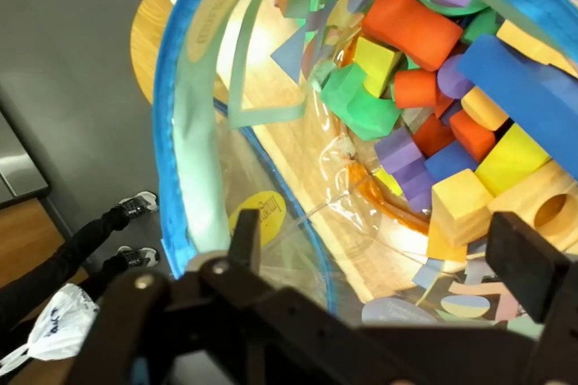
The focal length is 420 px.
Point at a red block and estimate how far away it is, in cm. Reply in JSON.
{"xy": [411, 26], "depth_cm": 34.4}
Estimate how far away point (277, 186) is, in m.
0.536
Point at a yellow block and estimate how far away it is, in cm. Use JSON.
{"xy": [511, 157], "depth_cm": 33.7}
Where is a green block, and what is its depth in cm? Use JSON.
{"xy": [360, 103], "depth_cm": 43.4}
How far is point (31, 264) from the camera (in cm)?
210.6
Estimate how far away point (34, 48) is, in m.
2.153
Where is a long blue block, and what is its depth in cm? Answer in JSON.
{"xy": [559, 124], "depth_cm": 28.6}
